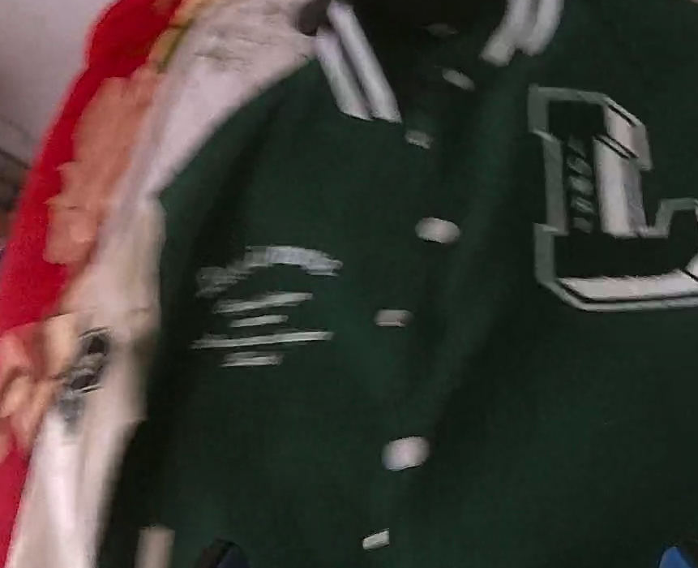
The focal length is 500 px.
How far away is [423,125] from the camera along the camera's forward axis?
1.053ft

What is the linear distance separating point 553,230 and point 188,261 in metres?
0.26

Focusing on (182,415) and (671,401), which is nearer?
(671,401)

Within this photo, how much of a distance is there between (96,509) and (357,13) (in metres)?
0.42

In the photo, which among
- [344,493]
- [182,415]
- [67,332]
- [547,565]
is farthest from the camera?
[67,332]

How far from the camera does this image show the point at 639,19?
27.6 cm

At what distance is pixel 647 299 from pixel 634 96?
139 millimetres

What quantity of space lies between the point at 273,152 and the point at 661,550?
1.167ft

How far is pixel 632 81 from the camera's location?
0.27 m

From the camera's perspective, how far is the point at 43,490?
15.11 inches

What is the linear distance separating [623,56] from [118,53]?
78.2 cm

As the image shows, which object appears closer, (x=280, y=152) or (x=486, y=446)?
(x=486, y=446)

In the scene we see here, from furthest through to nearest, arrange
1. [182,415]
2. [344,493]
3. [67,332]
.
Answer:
[67,332] > [182,415] > [344,493]

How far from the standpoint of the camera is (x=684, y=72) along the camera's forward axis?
0.25m

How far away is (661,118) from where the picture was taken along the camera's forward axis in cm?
24.9

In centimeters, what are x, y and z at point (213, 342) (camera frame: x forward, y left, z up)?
(34.7, 9.7, -3.8)

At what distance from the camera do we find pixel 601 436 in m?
0.19

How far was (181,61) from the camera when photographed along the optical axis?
0.59 meters

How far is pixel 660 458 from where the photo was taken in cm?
17.4

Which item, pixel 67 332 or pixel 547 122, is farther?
pixel 67 332

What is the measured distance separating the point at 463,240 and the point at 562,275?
5.6 cm

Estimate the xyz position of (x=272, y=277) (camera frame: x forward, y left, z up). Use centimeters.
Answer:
(33.3, 5.1, 0.6)

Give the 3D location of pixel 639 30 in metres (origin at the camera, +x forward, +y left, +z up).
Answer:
(0.274, -0.183, 0.190)
